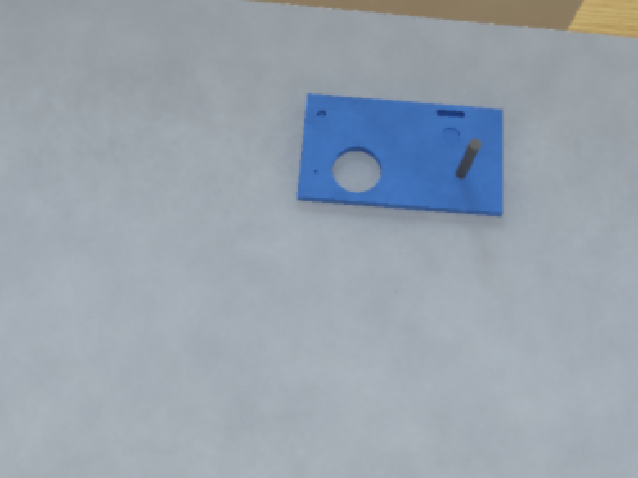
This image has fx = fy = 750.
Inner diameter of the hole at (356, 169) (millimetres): 47
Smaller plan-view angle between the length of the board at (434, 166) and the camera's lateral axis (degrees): 5
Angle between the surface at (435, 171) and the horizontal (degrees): 0
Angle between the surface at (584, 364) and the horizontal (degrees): 0
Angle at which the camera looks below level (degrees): 72
